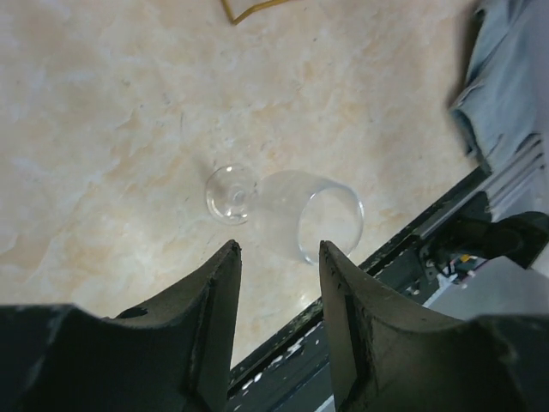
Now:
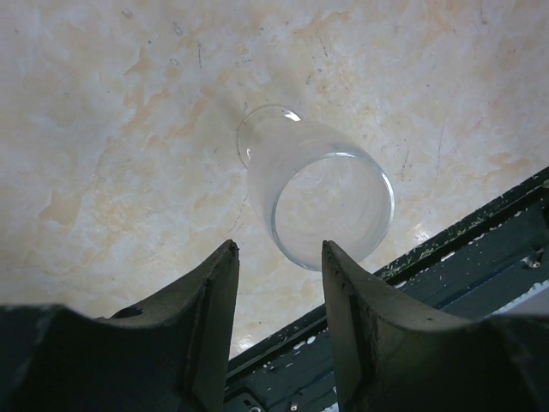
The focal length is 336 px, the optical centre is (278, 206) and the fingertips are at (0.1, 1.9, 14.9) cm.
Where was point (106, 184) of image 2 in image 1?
[80, 227]
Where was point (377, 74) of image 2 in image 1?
[309, 147]
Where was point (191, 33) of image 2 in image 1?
[177, 103]
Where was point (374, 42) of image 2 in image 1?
[306, 125]
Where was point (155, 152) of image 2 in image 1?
[133, 198]
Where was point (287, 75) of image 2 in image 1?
[248, 142]
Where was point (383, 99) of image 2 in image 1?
[312, 166]
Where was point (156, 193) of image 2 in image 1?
[128, 237]
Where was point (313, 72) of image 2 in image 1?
[266, 142]
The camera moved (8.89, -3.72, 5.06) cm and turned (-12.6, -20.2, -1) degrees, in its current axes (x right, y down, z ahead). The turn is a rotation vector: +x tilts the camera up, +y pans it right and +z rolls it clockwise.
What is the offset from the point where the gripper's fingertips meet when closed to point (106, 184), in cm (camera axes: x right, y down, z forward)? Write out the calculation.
Same point in image 1: (80, 227)
Lens distortion: small
Corrected for the turn = (80, 227) rotated by (12.6, 20.2, 1) degrees = (216, 152)
Shift in x = 216 - 106 = 110 px
Pixels from centre = 216 - 278 = -62 px
Depth = (focal length * move right - pixels from centre * move ahead) / shift = (336 * 8.89 - (-62) * 5.06) / 110 = (2987.04 - (-313.72)) / 110 = 3300.76 / 110 = 30.0 cm
Right of the camera = (x - centre x) * depth / focal length = (106 - 278) * 30.0 / 336 = -15.4 cm
Down from the camera = (y - centre y) * depth / focal length = (184 - 206) * 30.0 / 336 = -2.0 cm
From the fingertips = (right, down, depth) - fingertips = (-15.4, -2.0, 30.0) - (0.1, 1.9, 14.9) = (-15.5, -3.9, 15.1) cm
If I closed now, would that point be between the fingertips? no
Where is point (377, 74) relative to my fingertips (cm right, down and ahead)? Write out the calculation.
Same point in image 1: (309, 147)
Lens distortion: small
Corrected for the turn = (309, 147) rotated by (12.6, 20.2, 1) degrees = (448, 56)
Shift in x = 448 - 377 = 71 px
Pixels from centre = 448 - 278 = 170 px
Depth = (focal length * move right - pixels from centre * move ahead) / shift = (336 * 8.89 - 170 * 5.06) / 71 = (2987.04 - 860.2) / 71 = 2126.84 / 71 = 30.0 cm
Right of the camera = (x - centre x) * depth / focal length = (377 - 278) * 30.0 / 336 = 8.8 cm
Down from the camera = (y - centre y) * depth / focal length = (74 - 206) * 30.0 / 336 = -11.8 cm
From the fingertips = (right, down, depth) - fingertips = (8.8, -11.8, 30.0) - (0.1, 1.9, 14.9) = (8.7, -13.7, 15.1) cm
If I closed now, would that point be between the fingertips? no
